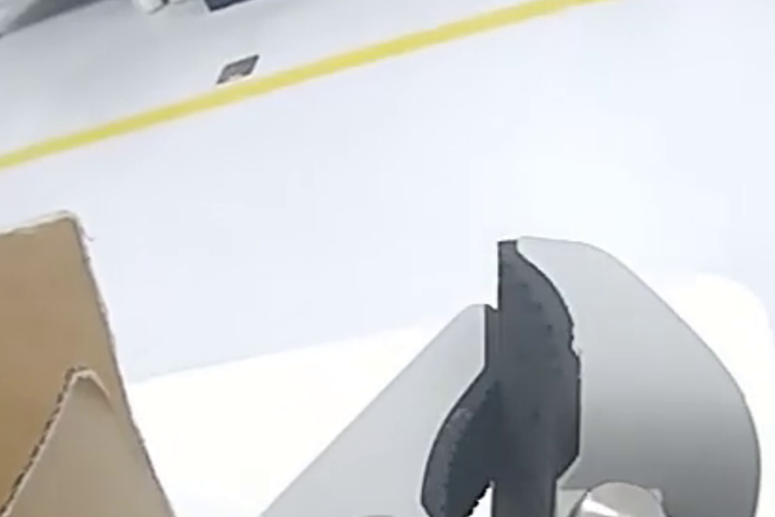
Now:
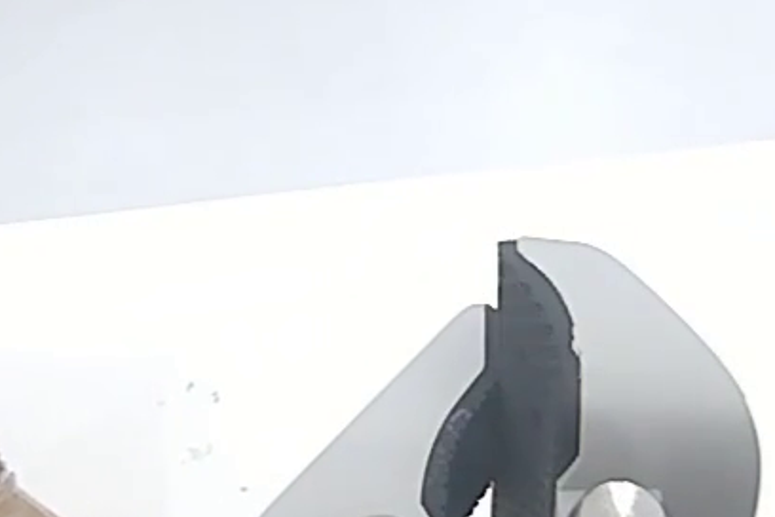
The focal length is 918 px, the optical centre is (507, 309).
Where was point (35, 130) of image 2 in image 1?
hidden
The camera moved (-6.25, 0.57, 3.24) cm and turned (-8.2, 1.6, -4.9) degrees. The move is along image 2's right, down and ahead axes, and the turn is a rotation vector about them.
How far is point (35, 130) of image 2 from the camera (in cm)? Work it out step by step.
In image 1: hidden, so can't triangulate
Estimated depth ≈ 195.6 cm
